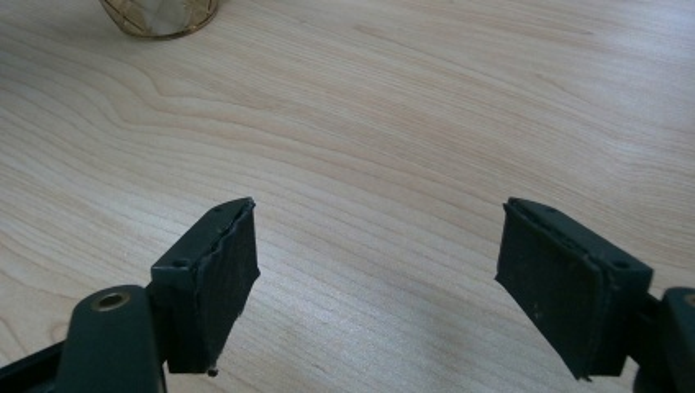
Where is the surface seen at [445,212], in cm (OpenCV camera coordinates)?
(4.3, 0.7, 15.7)

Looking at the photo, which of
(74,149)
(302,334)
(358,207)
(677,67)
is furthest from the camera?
(677,67)

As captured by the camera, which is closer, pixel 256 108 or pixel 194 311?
pixel 194 311

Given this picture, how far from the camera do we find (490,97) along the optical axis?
196 millimetres

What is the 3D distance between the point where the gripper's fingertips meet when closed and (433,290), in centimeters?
4.7

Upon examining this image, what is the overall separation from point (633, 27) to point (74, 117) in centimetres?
34.4

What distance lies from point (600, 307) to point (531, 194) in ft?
0.349

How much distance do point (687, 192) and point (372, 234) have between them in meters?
0.145

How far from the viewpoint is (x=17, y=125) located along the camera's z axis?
0.625ft

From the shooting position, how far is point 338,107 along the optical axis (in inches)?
7.64

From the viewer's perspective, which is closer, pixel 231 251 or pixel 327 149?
pixel 231 251

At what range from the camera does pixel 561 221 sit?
0.080 m

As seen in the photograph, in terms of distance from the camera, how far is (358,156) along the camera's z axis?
17.5 centimetres

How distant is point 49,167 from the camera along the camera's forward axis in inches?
6.85

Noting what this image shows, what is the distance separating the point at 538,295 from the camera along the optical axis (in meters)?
0.082

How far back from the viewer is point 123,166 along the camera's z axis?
17.4 centimetres

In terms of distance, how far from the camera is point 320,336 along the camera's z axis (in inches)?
5.12

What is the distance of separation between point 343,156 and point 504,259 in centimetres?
9.8

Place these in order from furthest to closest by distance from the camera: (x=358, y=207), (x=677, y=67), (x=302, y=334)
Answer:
(x=677, y=67) > (x=358, y=207) > (x=302, y=334)

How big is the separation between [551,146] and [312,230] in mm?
126

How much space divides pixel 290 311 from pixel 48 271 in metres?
0.103

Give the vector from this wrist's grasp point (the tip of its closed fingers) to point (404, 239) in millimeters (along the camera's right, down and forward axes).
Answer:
(15, 12, 38)

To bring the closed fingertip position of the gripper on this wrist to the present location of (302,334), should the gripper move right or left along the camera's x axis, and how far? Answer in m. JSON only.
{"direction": "left", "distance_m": 0.025}

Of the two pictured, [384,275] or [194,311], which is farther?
[384,275]

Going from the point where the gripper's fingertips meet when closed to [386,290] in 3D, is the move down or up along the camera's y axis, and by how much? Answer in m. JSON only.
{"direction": "down", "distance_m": 0.030}

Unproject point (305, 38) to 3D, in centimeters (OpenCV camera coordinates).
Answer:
(-2.6, -10.1, 22.8)

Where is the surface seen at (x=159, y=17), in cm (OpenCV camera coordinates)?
(-11.6, -11.1, 22.0)
